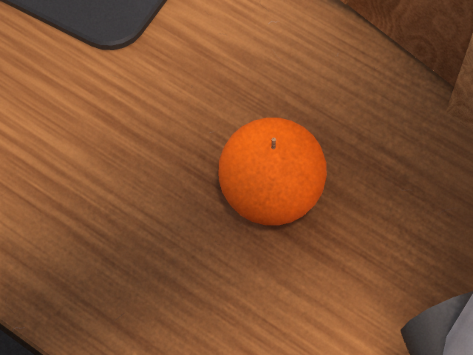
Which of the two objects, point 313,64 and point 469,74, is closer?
point 469,74

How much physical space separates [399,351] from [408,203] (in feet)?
0.332

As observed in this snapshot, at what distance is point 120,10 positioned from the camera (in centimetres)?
72.1

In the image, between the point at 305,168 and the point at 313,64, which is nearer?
the point at 305,168

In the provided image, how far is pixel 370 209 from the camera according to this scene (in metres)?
0.660

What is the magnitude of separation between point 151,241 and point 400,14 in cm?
22.7

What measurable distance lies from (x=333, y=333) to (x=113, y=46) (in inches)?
10.05

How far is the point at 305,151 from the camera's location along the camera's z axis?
0.614m

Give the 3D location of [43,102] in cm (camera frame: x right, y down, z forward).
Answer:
(-13.4, -5.2, 69.9)

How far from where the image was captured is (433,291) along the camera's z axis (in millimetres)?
634

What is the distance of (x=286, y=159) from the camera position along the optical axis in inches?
23.92

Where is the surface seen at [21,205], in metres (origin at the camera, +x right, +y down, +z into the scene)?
(-0.142, 0.019, 0.664)

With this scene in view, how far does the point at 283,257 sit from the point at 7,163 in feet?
0.645

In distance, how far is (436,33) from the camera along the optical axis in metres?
0.665

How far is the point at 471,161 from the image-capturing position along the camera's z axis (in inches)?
26.58

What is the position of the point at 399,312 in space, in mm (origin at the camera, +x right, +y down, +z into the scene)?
(102, 84, 628)

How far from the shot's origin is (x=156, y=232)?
2.147 ft

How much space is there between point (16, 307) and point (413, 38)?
31.9cm

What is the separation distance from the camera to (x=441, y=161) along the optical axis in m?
0.675

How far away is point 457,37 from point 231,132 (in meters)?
0.162

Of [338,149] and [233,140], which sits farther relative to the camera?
[338,149]
